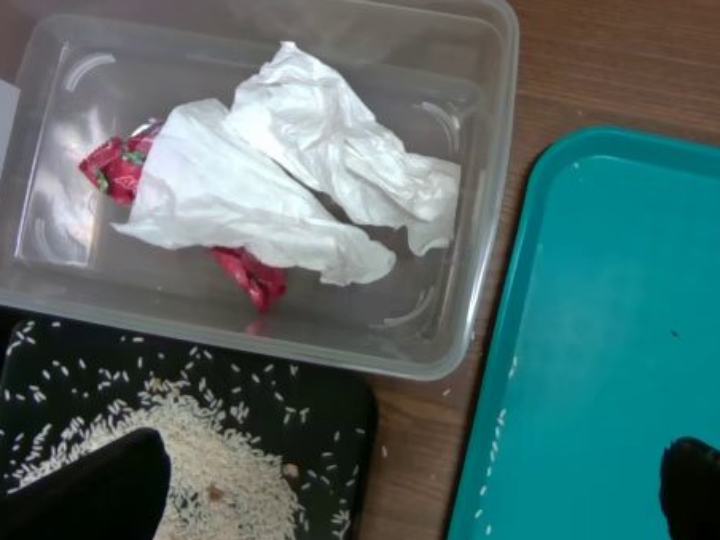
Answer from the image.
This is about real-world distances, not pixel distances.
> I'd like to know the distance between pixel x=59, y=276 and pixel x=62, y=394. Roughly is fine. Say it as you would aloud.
three inches
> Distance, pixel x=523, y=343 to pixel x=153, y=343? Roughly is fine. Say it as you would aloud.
ten inches
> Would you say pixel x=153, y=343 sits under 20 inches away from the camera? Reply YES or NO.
YES
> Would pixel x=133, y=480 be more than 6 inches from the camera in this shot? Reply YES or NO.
NO
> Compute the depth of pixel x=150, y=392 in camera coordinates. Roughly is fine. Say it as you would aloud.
fourteen inches
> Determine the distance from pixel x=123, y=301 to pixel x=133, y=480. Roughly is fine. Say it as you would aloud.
eleven inches
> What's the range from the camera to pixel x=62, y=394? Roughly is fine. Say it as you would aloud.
fourteen inches
